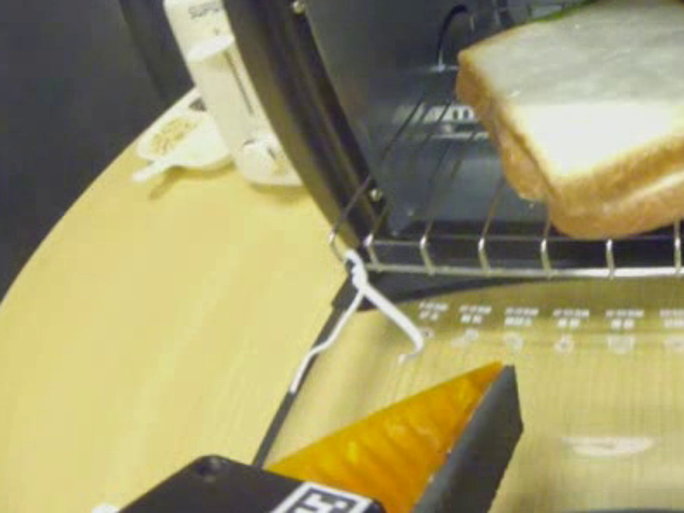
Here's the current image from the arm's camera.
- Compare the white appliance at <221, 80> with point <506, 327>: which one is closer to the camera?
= point <506, 327>
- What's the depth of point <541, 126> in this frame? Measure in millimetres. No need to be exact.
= 174
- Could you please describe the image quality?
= Slightly blurry and grainy.
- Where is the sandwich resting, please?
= The sandwich is on the wire rack of the open toaster oven.
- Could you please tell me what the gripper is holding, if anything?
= Nothing that can be seen.
